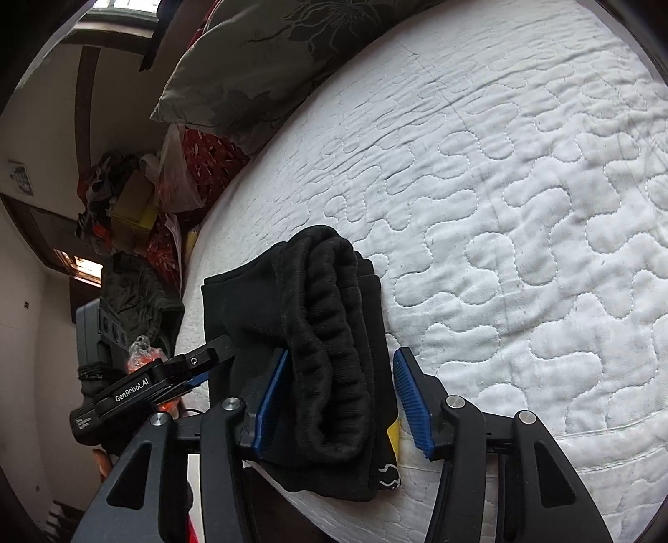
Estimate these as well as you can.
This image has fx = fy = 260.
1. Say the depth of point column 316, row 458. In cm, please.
8.3 centimeters, roughly.
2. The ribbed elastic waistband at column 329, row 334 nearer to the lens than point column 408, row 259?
yep
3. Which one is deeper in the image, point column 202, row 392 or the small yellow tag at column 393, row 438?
My answer is point column 202, row 392.
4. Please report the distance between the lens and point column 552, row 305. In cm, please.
That's 7.1 centimeters.
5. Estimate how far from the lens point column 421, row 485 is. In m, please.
Roughly 0.092 meters.
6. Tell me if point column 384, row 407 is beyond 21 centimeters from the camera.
nope
